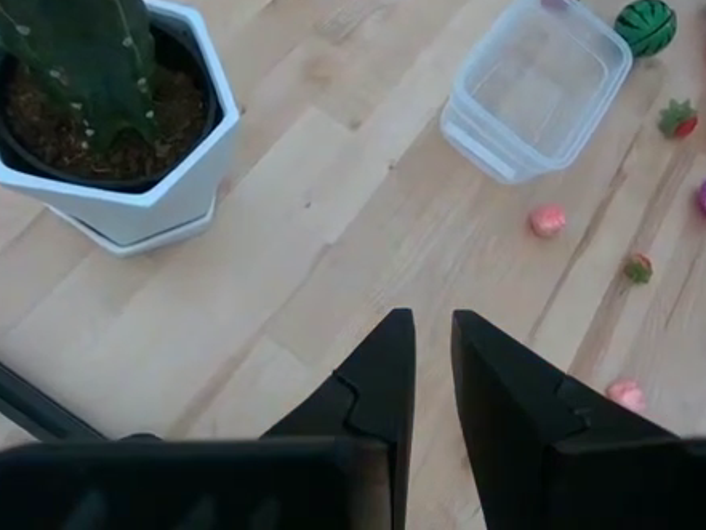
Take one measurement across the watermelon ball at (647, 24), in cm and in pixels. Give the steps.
Physical size ≈ 5.7 cm
Edges: (632, 4), (663, 46)
Size in pixels = sqrt((663 - 632)^2 + (46 - 4)^2) = 52 px
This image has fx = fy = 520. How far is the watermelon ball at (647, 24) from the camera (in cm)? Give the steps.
Distance from the camera = focal length * physical size / size in pixels = 520 * 5.7 / 52 = 57.0 cm
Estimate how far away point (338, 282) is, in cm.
42.8
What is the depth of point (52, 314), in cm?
36.6
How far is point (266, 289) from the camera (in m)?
0.41
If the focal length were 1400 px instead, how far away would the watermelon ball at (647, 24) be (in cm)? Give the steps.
Distance from the camera = focal length * physical size / size in pixels = 1400 * 5.7 / 52 = 153.5 cm
